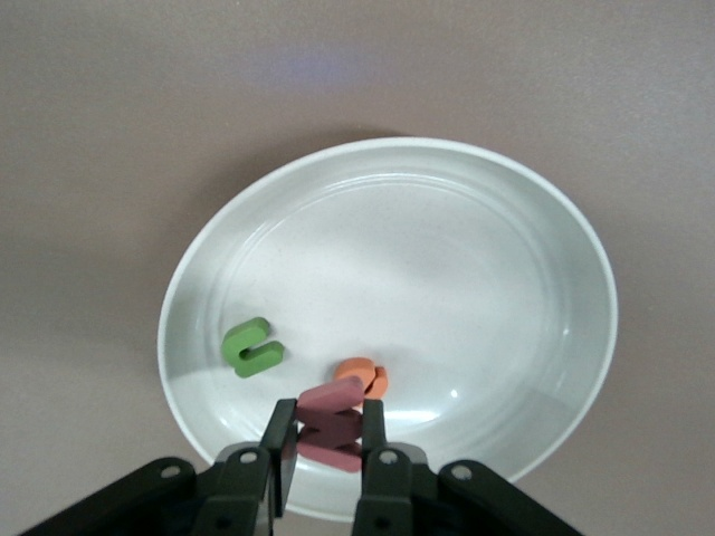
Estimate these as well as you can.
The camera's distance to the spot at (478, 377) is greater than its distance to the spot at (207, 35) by 6.6cm.
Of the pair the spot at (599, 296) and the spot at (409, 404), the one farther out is the spot at (409, 404).
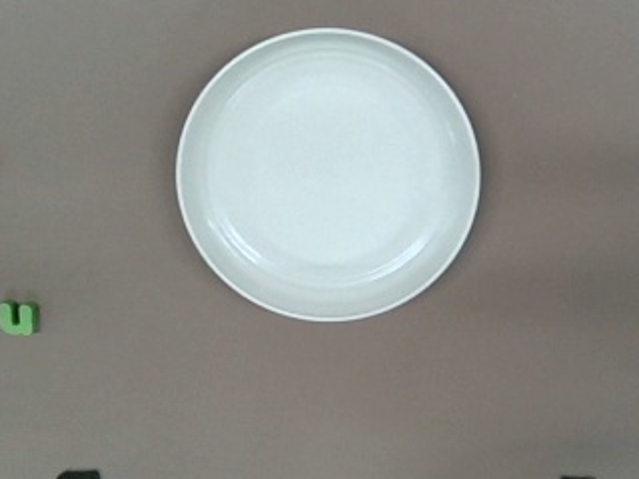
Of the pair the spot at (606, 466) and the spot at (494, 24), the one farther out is the spot at (606, 466).
